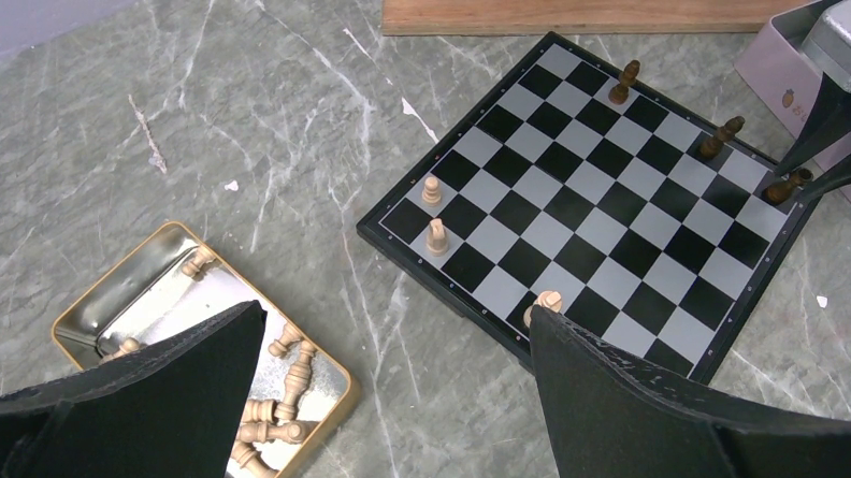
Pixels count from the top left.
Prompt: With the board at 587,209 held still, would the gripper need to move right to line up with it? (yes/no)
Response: yes

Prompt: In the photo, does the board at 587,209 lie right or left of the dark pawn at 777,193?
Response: left

